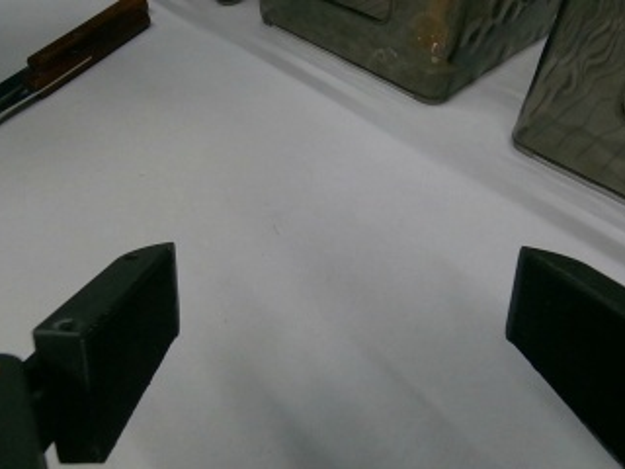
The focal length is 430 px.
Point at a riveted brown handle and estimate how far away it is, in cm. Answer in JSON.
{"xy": [69, 55], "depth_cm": 25.7}
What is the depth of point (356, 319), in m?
0.143
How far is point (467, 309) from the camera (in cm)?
14.3
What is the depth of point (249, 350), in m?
0.138
